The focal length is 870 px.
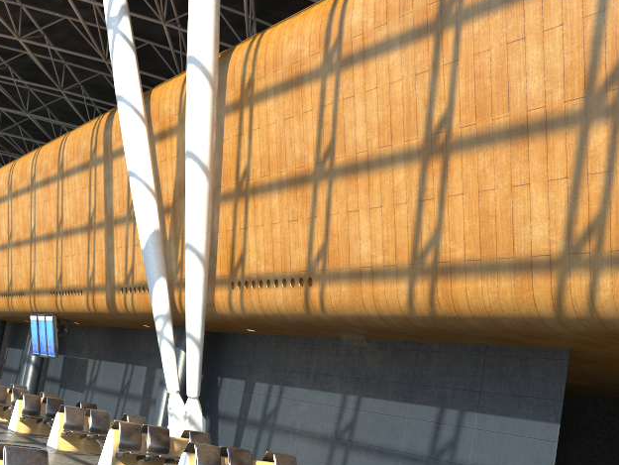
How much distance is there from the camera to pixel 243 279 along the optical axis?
53.4ft

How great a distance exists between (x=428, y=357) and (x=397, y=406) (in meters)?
1.07

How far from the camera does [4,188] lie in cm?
3019

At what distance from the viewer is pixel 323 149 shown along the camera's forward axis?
14063mm

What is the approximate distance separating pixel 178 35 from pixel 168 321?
27054mm

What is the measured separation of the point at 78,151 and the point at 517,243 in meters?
16.0

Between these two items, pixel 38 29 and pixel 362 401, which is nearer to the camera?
pixel 362 401

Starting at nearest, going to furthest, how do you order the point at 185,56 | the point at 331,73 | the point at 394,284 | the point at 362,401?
1. the point at 394,284
2. the point at 331,73
3. the point at 362,401
4. the point at 185,56

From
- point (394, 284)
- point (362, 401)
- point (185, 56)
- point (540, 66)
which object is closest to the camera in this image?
point (540, 66)

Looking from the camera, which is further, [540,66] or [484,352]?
[484,352]

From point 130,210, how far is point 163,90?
123 inches

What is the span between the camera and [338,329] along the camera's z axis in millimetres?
15000

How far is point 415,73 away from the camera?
1218 cm

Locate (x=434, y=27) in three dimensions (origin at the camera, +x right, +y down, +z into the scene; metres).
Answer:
(1.66, -2.70, 11.86)

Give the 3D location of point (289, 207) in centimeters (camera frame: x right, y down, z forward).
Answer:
(-33, -41, 1491)

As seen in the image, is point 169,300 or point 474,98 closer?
point 474,98

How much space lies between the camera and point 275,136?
15.3 meters

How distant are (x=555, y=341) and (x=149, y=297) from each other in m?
11.0

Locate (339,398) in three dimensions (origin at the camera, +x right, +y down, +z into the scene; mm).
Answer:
(555, 3094, 16135)

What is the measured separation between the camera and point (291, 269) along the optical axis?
14.9 metres

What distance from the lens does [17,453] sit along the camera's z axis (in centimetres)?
798

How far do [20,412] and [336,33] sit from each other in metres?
11.7

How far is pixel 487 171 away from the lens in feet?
36.1
